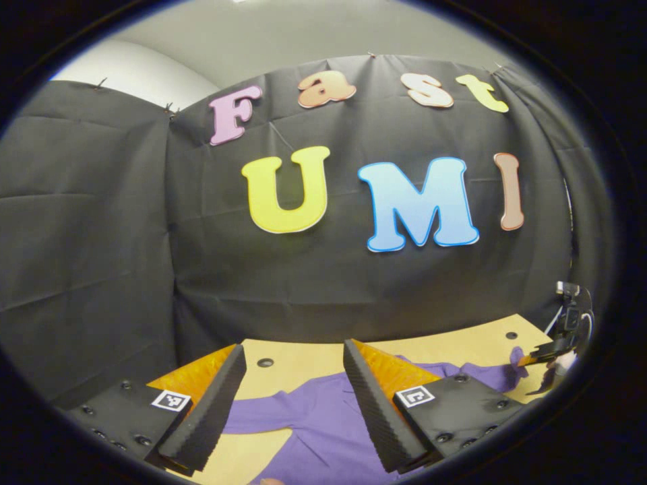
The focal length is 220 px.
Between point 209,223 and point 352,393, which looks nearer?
point 352,393

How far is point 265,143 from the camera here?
2.844ft

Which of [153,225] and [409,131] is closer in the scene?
[409,131]

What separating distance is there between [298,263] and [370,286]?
0.28m

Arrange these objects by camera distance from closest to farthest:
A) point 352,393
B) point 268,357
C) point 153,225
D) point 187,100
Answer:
point 352,393 < point 268,357 < point 153,225 < point 187,100

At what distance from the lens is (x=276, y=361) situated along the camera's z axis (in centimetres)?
65.4

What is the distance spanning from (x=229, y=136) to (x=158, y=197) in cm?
57.9

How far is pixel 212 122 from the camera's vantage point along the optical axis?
2.975 ft

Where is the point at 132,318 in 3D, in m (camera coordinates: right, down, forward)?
(-0.863, 0.403, 0.639)

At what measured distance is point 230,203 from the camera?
0.89 meters

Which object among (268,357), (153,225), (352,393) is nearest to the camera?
(352,393)

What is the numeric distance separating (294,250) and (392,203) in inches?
16.08

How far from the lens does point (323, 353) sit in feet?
2.31

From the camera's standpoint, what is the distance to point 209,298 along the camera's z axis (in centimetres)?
89.6

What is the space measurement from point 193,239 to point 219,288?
0.32 metres

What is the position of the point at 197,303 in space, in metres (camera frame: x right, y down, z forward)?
(-0.625, 0.353, 0.912)

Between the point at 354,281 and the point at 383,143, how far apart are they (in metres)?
0.60

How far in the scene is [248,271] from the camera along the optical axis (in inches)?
33.63

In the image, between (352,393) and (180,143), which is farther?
(180,143)

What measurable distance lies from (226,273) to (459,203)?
999 millimetres

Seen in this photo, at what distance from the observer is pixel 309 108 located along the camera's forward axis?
82.2 cm

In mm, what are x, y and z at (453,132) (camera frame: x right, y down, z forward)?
(551, -500, 647)

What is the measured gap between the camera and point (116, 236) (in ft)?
2.16
